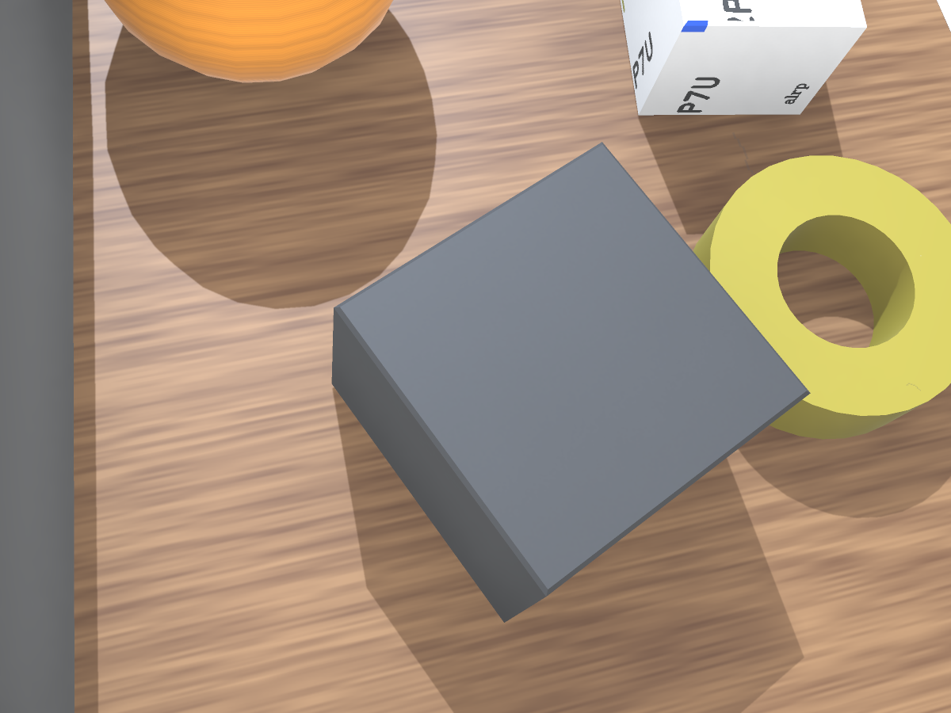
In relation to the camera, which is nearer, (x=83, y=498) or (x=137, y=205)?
(x=83, y=498)

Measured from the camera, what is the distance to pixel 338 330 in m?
0.198

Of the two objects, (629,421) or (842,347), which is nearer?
(629,421)

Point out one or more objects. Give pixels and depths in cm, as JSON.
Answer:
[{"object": "box", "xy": [554, 376], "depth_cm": 19.1}]

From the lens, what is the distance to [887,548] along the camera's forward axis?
237mm

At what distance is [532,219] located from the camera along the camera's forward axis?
0.201 m

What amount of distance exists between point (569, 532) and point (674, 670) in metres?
0.059

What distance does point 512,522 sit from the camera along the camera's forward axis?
18.1 centimetres

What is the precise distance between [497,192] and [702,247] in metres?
0.050

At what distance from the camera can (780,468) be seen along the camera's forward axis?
0.788 ft

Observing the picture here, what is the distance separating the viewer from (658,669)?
0.222 meters

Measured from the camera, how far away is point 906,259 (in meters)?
0.240

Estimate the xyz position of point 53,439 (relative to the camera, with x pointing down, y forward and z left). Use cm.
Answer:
(1.6, 20.3, 8.0)

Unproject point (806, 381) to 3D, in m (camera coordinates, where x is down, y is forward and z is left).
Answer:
(0.005, 0.227, -0.070)

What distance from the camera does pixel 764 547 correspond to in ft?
0.766

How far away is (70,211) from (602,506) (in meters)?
0.135

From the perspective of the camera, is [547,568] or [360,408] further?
[360,408]

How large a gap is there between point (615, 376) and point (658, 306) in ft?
0.055
